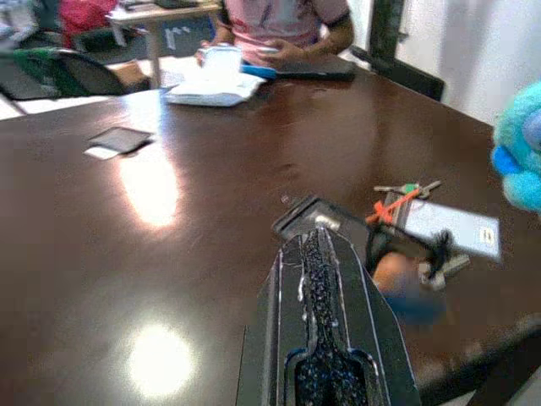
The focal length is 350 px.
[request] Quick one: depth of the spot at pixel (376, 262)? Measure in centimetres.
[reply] ~29.3 centimetres
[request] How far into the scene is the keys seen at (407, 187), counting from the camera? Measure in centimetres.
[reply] ~38.2 centimetres
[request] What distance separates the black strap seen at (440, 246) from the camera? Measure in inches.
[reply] ~11.7 inches
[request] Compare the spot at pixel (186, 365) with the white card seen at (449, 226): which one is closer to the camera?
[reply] the spot at pixel (186, 365)
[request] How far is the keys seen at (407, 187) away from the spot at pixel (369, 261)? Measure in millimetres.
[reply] ~130 millimetres
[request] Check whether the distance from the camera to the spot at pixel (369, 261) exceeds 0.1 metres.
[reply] yep
